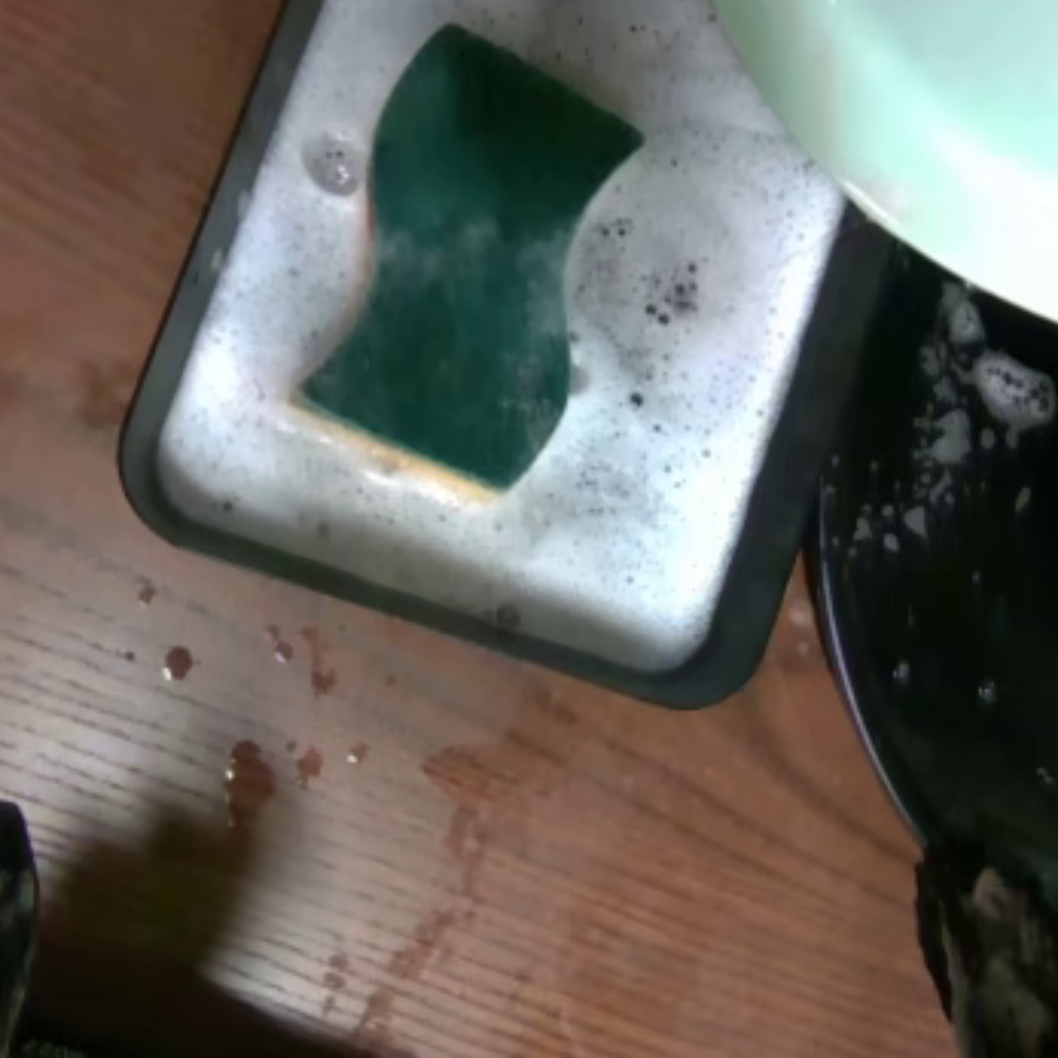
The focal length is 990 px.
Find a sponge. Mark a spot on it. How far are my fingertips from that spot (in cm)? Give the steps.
Where the fingertips would meet: pixel (471, 861), depth ≈ 9.5 cm
Sponge: pixel (471, 236), depth ≈ 27.7 cm
Forward = object depth - fingertip depth = 27.7 - 9.5 = 18.2 cm
Right of the fingertips ≈ -0.2 cm
Down from the fingertips ≈ -11.0 cm
Distance = √(forward² + right² + down²) = √(18.2² + (-0.2)² + (-11.0)²) = 21.3 cm
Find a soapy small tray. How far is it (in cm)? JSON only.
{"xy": [187, 483], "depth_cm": 28.2}
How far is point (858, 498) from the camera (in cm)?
32.5
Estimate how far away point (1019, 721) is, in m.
0.341
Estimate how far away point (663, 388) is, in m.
0.308
